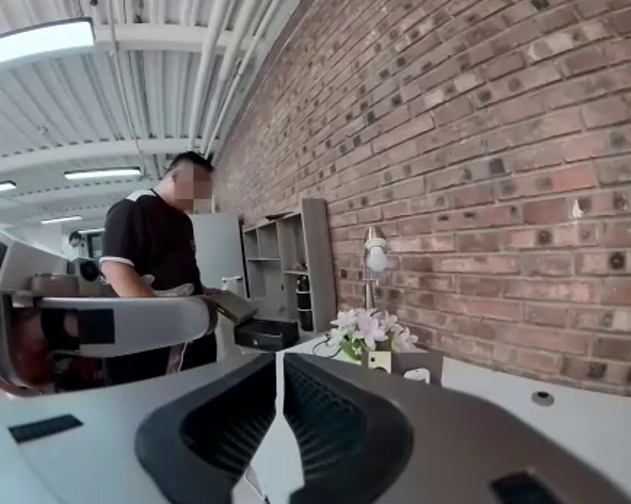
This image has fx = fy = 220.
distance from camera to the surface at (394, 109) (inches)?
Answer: 25.8 inches
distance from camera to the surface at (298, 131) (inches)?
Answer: 43.9 inches
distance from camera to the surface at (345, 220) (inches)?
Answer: 36.8 inches
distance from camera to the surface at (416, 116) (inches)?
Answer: 23.7 inches
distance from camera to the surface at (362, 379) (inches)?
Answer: 3.1 inches
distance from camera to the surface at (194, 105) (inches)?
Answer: 62.6 inches
